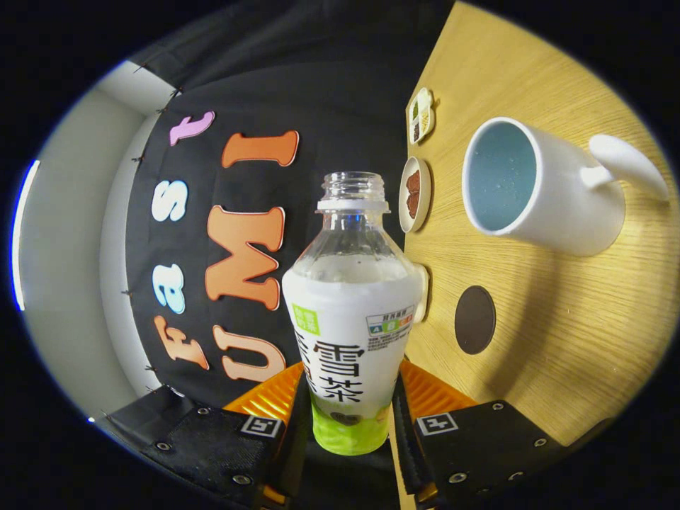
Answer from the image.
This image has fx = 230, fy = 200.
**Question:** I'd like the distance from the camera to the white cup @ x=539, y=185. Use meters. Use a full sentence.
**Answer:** The distance from the camera to the white cup @ x=539, y=185 is 0.061 m.

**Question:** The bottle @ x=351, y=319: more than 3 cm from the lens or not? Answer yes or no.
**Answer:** Yes.

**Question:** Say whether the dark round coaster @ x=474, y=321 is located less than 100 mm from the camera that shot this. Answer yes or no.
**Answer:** No.

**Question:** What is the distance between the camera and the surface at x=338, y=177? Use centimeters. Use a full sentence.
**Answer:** From the viewpoint of this photo, the surface at x=338, y=177 is 8.9 cm away.

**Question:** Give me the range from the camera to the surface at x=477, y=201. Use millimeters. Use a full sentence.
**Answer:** The surface at x=477, y=201 appears at a camera distance of 112 mm.

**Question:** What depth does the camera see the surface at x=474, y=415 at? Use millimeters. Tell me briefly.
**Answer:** The surface at x=474, y=415 is at a depth of 56 mm.

